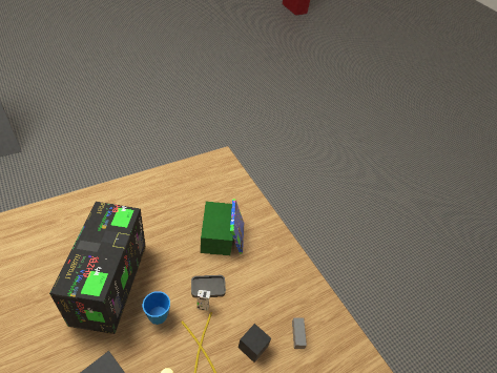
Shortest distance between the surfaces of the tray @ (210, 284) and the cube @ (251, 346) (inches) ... 4.1
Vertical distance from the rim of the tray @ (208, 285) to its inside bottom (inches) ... 0.3
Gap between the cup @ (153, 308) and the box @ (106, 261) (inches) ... 1.9
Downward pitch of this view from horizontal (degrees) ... 48
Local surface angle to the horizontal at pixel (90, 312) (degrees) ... 90
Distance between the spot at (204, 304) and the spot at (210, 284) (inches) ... 2.7
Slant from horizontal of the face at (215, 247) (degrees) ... 90
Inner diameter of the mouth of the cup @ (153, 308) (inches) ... 2.0
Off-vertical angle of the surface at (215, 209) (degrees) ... 90
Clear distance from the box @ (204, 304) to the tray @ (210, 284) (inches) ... 0.4
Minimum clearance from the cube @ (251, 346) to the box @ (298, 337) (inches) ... 2.2
